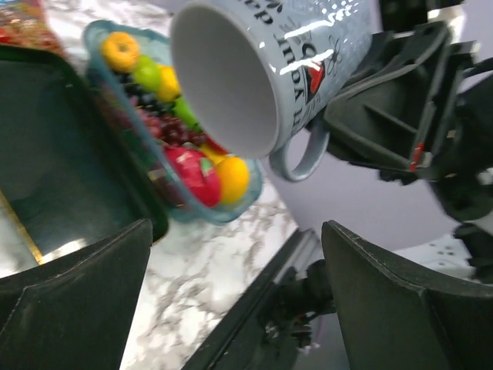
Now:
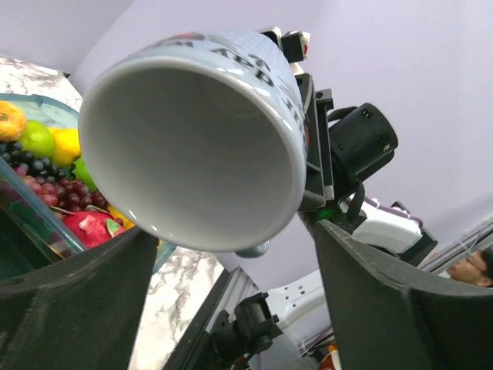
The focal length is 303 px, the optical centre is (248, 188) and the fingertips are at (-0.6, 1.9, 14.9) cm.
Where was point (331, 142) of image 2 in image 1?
[469, 102]
